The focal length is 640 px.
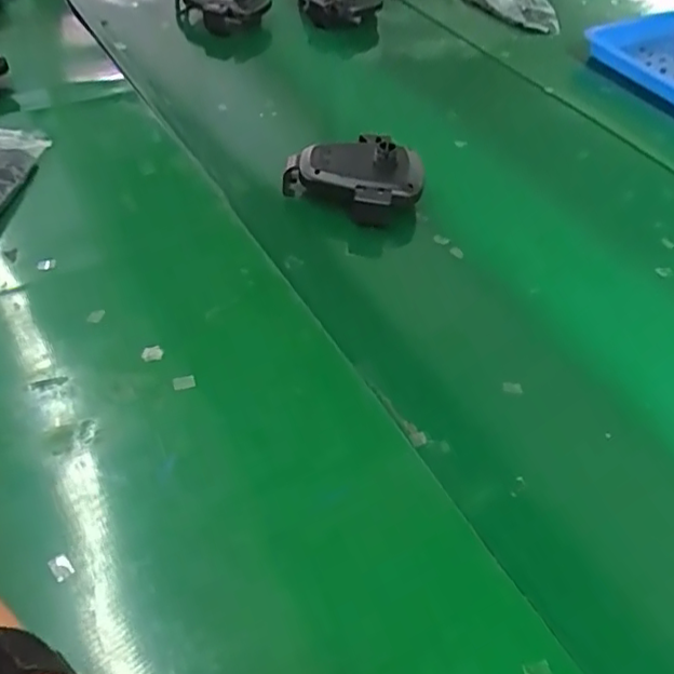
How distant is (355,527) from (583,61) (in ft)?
2.247

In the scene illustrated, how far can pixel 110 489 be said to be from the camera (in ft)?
1.135

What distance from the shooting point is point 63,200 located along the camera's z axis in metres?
0.600

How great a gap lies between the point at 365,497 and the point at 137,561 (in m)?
0.122

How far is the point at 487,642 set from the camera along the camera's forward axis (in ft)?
1.012

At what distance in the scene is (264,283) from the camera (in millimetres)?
453

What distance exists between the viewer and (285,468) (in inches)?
14.25

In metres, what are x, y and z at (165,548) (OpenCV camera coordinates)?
(-0.088, 0.108, 0.328)

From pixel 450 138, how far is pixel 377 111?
0.403 meters

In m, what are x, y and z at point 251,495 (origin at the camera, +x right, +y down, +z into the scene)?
(-0.047, 0.087, 0.352)

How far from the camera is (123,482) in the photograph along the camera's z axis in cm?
34.8

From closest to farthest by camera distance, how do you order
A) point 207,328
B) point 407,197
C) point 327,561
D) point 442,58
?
1. point 327,561
2. point 207,328
3. point 407,197
4. point 442,58

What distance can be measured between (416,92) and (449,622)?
2.830 feet

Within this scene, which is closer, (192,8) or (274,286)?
(274,286)

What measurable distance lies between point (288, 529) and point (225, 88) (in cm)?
69.2

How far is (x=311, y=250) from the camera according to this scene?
55.1 cm

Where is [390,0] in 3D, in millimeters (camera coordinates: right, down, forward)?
(71, -454, 865)

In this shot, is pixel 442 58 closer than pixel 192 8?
No

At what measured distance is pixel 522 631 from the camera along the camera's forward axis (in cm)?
31.4

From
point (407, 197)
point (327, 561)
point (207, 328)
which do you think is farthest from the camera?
point (407, 197)

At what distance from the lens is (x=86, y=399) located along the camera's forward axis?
0.376m

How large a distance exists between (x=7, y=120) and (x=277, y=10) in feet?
1.323
